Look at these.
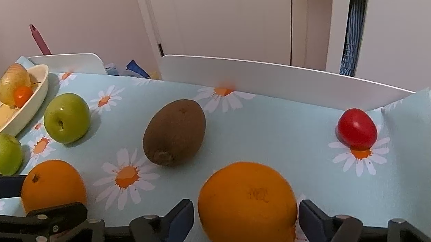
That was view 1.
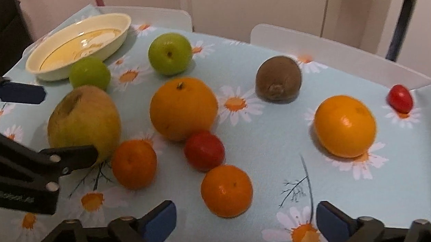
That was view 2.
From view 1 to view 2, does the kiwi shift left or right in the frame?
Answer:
right
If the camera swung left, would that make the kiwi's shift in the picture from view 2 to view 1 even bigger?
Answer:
no
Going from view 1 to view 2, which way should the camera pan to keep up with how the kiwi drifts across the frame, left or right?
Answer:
right
